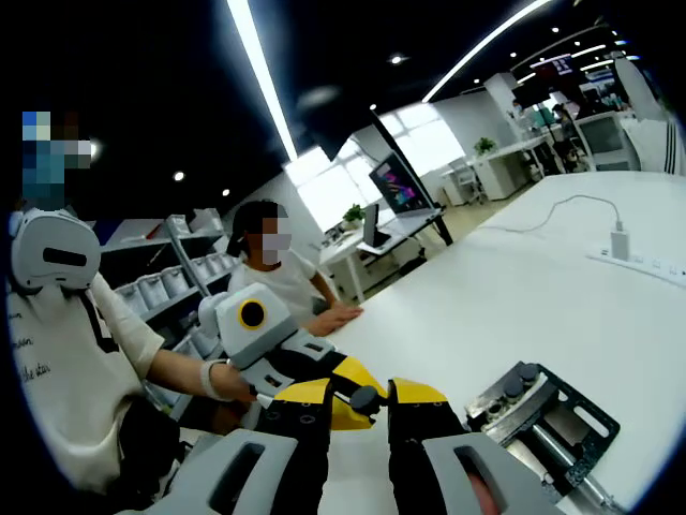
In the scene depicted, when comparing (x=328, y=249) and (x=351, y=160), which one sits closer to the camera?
(x=328, y=249)

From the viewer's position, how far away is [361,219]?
3.393m

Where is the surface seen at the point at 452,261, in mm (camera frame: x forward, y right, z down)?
(592, 276, -31)

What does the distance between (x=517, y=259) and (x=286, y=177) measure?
427.9 cm

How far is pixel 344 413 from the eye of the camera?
0.389 ft

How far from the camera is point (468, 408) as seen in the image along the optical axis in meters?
0.176

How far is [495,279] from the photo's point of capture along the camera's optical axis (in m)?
0.403

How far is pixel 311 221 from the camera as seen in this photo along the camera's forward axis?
4120 mm

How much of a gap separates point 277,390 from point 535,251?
53.2 cm

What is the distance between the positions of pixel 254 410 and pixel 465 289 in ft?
5.869

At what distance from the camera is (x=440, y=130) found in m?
3.930

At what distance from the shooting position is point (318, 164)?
3938 mm

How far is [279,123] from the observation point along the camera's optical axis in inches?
84.21

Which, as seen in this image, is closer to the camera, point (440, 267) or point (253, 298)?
point (253, 298)

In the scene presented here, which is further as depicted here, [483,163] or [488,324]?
[483,163]

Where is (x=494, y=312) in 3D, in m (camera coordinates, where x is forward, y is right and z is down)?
(0.329, 0.238, 0.068)

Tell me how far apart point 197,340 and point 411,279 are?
1.536m

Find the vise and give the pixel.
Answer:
(568, 416)
